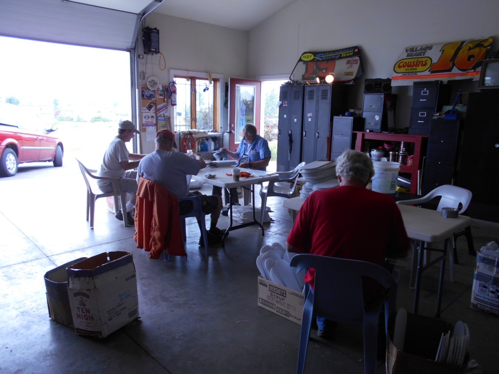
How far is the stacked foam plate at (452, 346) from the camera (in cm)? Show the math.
Endpoints: (459, 320), (450, 364)
Physical size ~ 20.3 cm
Apparent size = sqrt((459 - 450)**2 + (364 - 320)**2) = 45 px
Focal length ~ 370 px
Depth = focal length * physical size / apparent size = 370 * 20.3 / 45 = 166.9 cm
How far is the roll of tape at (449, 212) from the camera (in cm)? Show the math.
Endpoints: (441, 212), (458, 213)
Physical size ~ 12.7 cm
Apparent size = sqrt((458 - 441)**2 + (213 - 212)**2) = 17 px
Depth = focal length * physical size / apparent size = 370 * 12.7 / 17 = 276.4 cm
